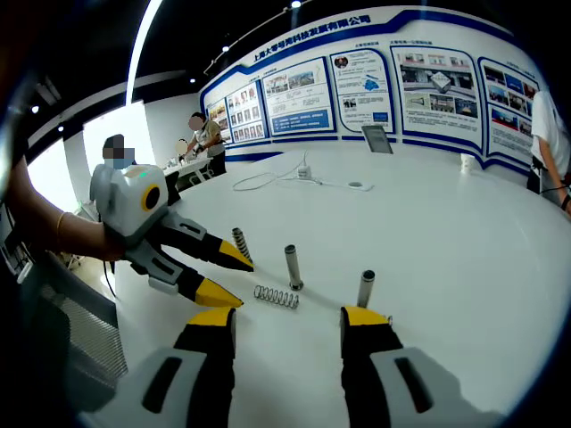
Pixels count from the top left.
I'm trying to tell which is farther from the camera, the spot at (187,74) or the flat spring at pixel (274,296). the spot at (187,74)
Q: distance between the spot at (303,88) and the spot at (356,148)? ~111.0 cm
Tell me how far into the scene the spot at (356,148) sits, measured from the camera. ~210.7 cm
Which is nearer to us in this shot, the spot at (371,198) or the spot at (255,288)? the spot at (255,288)
